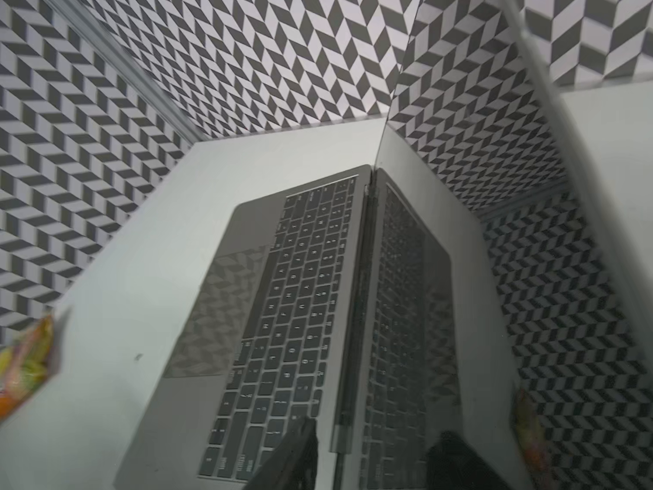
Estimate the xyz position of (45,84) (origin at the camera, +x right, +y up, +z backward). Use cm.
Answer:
(-47.3, 25.3, -56.4)

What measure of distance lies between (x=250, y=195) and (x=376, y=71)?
23.4 cm

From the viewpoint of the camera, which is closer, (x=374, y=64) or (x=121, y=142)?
(x=374, y=64)

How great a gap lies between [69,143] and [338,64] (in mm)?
523

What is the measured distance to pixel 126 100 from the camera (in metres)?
0.642

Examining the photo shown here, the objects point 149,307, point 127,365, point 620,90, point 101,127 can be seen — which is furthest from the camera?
point 101,127

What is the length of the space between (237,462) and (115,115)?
0.735 metres

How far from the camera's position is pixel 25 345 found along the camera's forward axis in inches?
17.12

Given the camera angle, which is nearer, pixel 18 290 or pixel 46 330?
pixel 46 330

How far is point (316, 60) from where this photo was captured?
0.399 m

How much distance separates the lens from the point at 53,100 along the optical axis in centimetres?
57.2

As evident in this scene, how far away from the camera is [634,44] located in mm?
249

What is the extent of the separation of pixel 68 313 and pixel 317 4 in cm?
54.0

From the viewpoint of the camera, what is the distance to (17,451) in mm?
352

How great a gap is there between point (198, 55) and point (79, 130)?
0.289 m

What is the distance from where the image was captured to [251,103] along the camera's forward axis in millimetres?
523

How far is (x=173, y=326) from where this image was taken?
34.5cm

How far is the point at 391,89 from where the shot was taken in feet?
1.246

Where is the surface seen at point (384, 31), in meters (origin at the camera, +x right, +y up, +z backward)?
(0.068, 0.227, -0.332)

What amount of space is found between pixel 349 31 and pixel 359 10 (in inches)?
0.98

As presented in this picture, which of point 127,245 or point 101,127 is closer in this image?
point 127,245

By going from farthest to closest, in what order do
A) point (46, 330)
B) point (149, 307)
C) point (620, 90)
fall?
point (46, 330)
point (149, 307)
point (620, 90)

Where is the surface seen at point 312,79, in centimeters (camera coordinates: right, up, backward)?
(-1.6, 22.0, -42.5)
